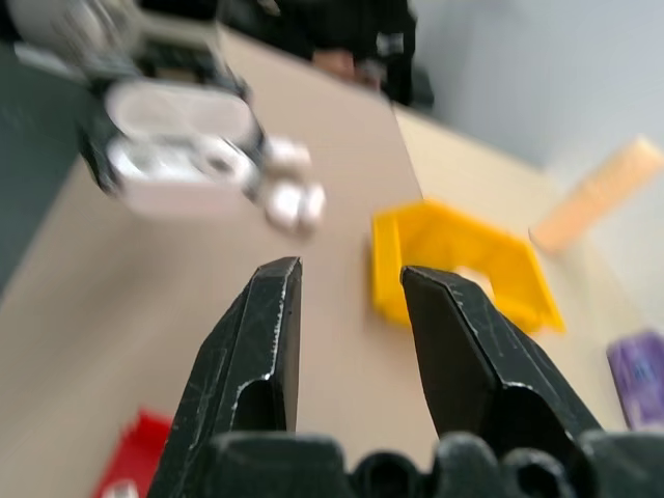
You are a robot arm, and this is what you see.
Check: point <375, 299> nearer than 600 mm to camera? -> yes
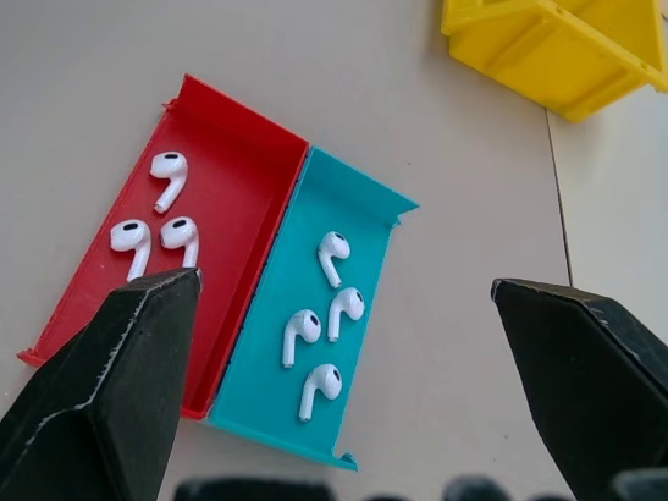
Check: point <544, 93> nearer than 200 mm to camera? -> no
